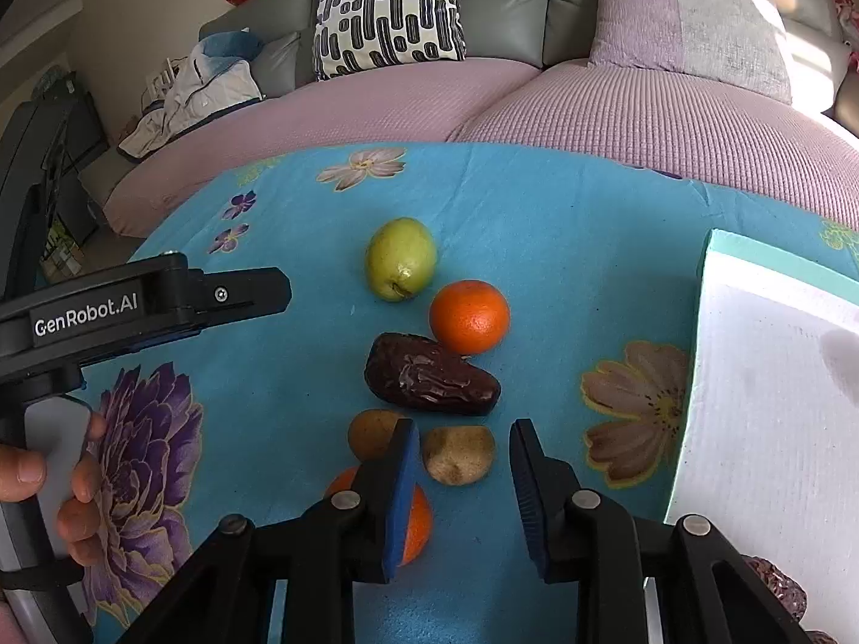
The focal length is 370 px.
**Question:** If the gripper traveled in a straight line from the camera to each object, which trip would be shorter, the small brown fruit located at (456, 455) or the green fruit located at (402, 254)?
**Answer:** the small brown fruit

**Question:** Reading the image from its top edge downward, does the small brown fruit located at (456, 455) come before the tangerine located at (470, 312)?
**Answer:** no

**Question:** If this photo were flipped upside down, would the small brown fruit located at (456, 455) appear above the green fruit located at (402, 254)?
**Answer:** yes

